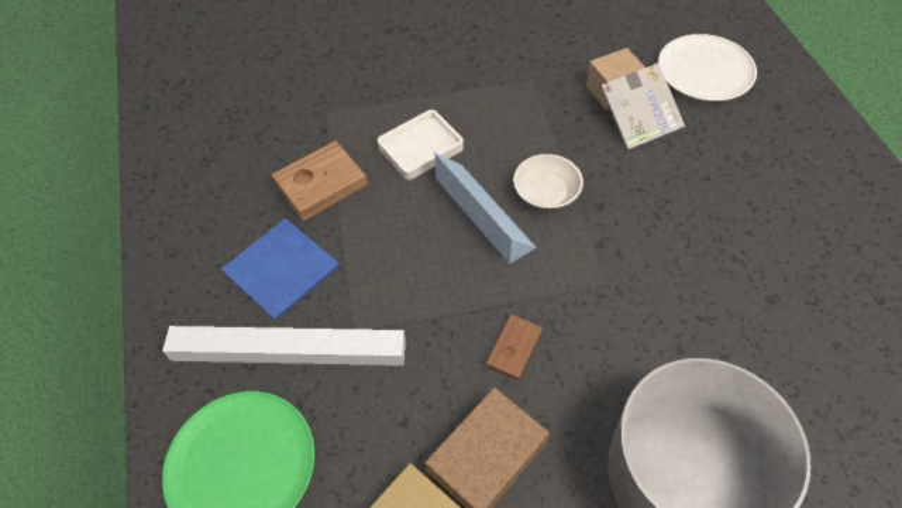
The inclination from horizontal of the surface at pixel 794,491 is 89 degrees.
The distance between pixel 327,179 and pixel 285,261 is 0.12 meters.
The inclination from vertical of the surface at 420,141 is 90 degrees.
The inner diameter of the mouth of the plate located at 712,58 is 0.13 meters.
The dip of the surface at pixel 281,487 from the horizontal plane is 0 degrees.
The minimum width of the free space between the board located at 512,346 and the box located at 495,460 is 0.03 meters.
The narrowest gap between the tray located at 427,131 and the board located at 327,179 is 0.04 meters.
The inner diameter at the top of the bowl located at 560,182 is 0.08 meters.
